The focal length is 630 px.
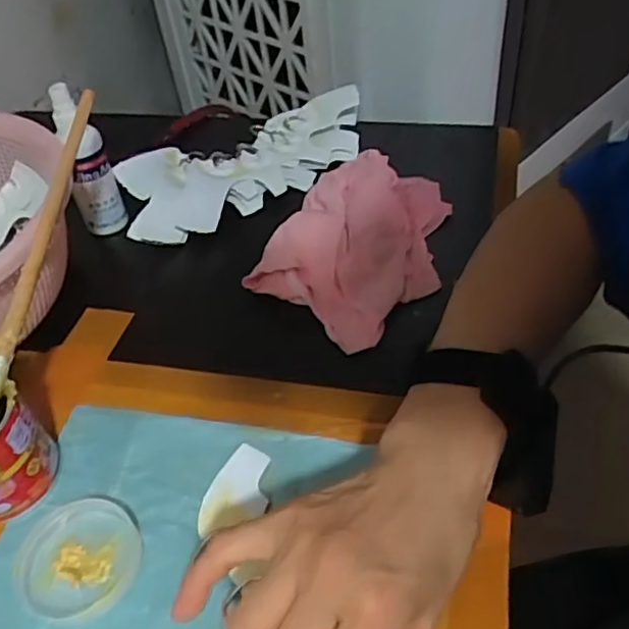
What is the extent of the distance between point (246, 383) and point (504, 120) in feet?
1.867

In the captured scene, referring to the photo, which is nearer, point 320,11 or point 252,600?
point 252,600

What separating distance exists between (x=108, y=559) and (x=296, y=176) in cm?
37.1

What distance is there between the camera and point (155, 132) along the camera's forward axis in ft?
2.175

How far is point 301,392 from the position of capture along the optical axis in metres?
0.424

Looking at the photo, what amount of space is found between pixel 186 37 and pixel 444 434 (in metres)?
0.797

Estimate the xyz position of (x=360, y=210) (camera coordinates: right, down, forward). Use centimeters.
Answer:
(3.6, -8.2, 49.7)

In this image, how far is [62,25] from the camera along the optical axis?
2.759ft

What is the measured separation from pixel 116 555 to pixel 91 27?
31.00 inches

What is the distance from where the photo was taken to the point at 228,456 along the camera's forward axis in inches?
15.40

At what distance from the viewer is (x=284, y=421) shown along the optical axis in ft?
1.343

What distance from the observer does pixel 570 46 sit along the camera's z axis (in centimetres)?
84.5

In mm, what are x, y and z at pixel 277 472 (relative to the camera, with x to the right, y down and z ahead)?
(-22, 96, 380)

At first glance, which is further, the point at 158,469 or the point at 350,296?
the point at 350,296

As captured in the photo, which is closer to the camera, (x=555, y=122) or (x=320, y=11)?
(x=320, y=11)

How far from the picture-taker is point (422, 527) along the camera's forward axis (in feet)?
0.893

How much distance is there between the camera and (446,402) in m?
0.311

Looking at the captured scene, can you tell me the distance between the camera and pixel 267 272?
47.9cm

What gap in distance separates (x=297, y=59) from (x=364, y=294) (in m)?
0.440

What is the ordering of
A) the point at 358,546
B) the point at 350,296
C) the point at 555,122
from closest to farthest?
1. the point at 358,546
2. the point at 350,296
3. the point at 555,122

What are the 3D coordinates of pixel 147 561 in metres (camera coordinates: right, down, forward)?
(-0.093, 0.138, 0.348)

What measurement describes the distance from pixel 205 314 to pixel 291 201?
0.131 metres

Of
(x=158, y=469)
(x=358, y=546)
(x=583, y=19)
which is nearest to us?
(x=358, y=546)
